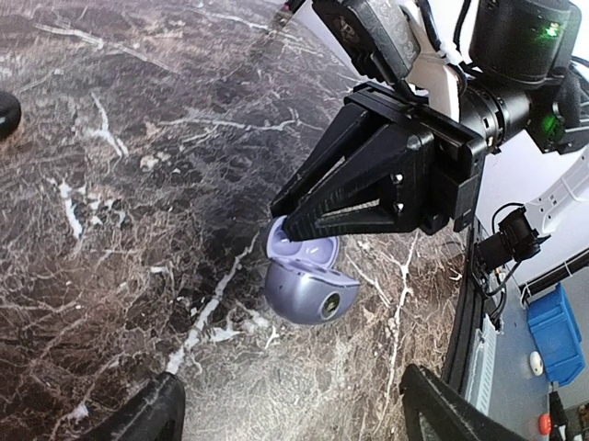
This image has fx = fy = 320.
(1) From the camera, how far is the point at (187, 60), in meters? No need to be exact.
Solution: 0.31 meters.
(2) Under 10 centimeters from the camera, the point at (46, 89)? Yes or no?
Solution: No.
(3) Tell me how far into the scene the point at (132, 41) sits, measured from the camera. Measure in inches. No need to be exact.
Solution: 11 inches.
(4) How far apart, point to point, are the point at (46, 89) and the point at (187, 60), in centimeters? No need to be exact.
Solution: 17 centimeters.
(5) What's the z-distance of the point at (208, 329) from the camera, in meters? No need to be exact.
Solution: 0.18 meters.
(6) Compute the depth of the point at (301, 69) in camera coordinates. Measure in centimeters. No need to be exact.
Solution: 48 centimeters.
